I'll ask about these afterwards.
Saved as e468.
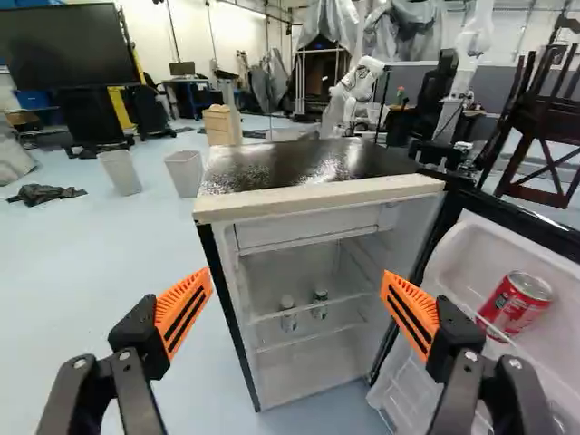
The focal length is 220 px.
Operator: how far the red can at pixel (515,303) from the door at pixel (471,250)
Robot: I get 0.4 feet.
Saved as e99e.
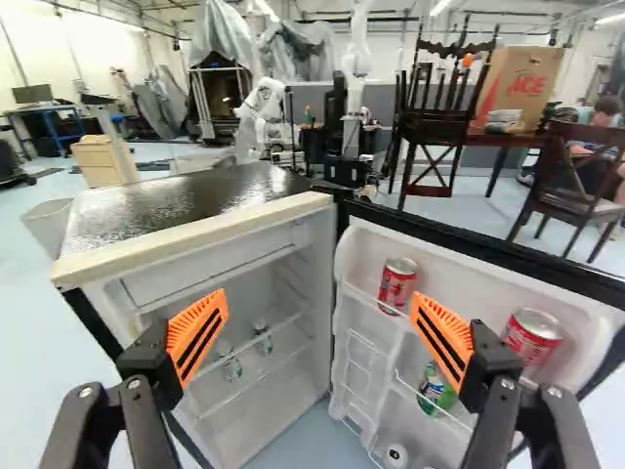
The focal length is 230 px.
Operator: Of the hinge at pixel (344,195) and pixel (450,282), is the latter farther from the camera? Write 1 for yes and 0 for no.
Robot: 0
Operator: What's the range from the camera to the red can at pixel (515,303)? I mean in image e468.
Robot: It's 0.9 feet away.
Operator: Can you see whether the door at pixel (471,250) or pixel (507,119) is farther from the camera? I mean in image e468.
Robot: Pixel (507,119).
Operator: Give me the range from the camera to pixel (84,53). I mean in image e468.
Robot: About 8.5 feet.
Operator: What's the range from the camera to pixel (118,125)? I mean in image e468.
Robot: I'd say 11.3 feet.
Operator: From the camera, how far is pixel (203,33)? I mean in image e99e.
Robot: I'd estimate 13.4 feet.
